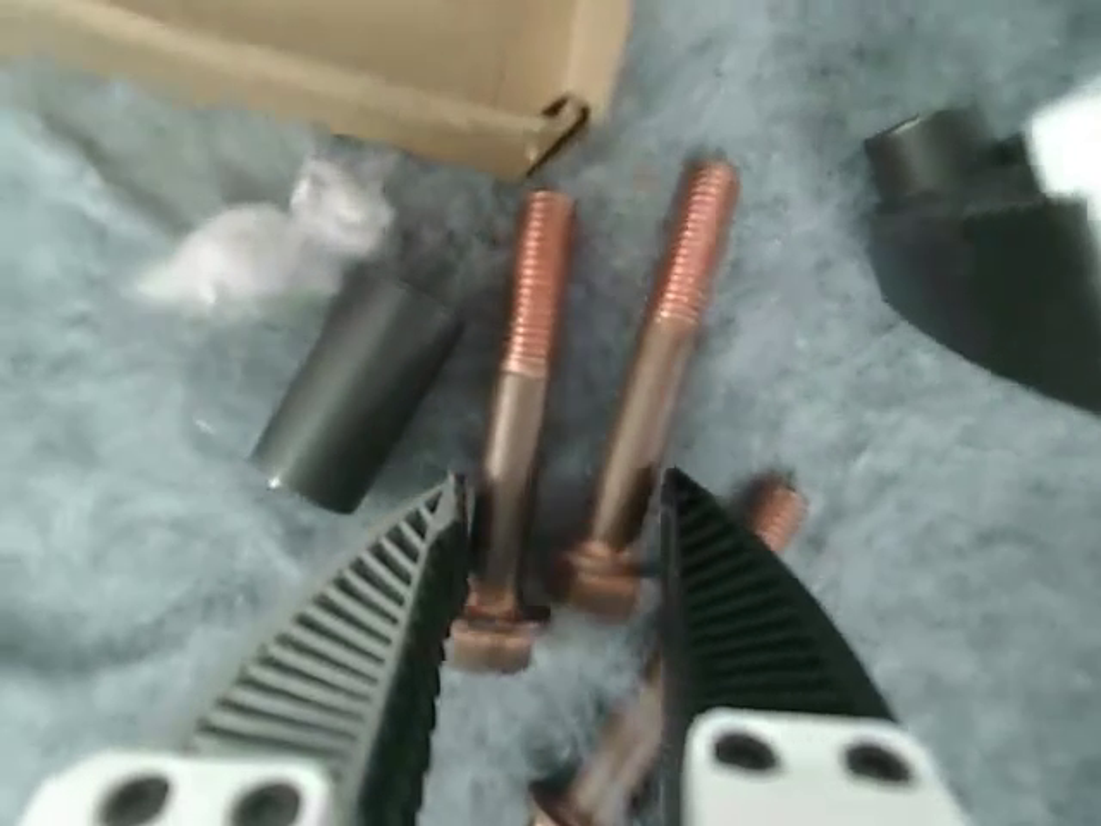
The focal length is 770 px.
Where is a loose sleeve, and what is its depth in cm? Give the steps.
Position in the image: (346, 386)
Opposite edges: (295, 492), (413, 289)
Span in the image = sqrt((413 - 295)**2 + (492 - 289)**2) = 235 px
Physical span ~ 3.4 cm
Depth = focal length * physical span / span in the image = 770 * 3.4 / 235 = 11.1 cm
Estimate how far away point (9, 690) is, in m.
0.121
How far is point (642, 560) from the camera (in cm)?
13.4
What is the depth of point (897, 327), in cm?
13.9
